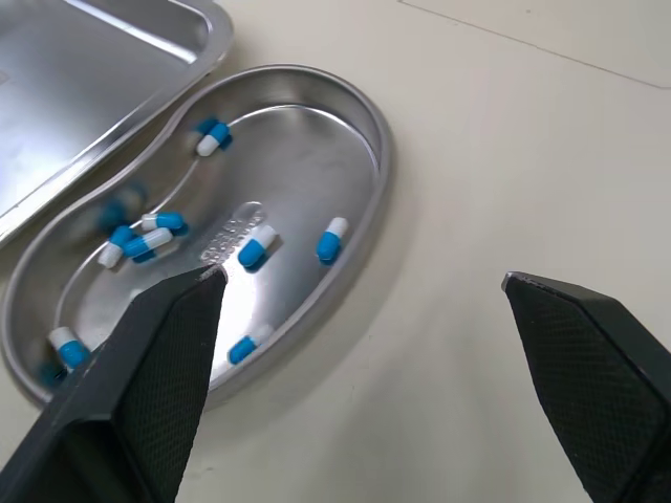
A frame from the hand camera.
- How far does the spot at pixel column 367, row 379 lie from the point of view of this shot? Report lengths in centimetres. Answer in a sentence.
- It's about 15 centimeters away.
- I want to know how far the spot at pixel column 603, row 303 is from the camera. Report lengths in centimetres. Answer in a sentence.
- That's 7 centimeters.
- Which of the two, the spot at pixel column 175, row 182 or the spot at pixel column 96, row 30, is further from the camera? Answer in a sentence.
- The spot at pixel column 96, row 30 sits farther back.
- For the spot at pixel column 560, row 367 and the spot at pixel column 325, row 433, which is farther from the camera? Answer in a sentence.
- It would be the spot at pixel column 325, row 433.
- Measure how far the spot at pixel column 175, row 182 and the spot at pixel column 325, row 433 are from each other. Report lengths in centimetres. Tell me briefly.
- Roughly 13 centimeters.
